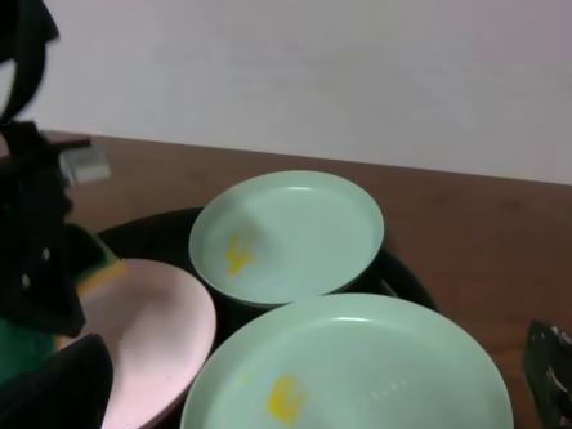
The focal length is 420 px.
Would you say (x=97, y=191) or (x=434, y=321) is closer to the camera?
(x=434, y=321)

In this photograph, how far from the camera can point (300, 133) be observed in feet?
2.030

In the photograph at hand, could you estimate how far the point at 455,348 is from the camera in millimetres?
280

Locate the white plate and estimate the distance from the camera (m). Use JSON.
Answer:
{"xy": [153, 327], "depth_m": 0.334}

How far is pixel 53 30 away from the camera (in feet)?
0.674

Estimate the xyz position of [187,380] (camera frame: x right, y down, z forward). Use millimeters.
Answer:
(-65, 111, 282)

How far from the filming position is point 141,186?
56.5cm

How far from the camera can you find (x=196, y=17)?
579 mm

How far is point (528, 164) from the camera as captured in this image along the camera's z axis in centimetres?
53.8

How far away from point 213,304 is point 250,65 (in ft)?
1.253

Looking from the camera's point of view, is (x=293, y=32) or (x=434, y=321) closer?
(x=434, y=321)

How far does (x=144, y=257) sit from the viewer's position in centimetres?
41.9

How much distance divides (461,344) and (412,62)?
0.374m

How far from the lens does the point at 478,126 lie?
53.4cm

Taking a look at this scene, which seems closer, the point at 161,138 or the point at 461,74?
the point at 461,74

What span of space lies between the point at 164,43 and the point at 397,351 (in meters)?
0.538

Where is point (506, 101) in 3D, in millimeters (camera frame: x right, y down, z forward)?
(278, -142, 509)

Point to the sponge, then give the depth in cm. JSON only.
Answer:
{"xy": [18, 340], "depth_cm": 22.5}

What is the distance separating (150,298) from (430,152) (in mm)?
412
